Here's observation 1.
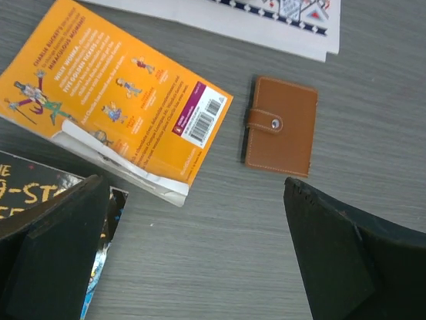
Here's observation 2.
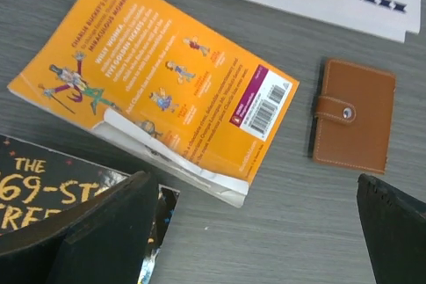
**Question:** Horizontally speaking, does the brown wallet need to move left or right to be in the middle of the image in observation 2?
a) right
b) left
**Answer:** b)

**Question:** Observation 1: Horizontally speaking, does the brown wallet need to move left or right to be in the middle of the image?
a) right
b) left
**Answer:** b)

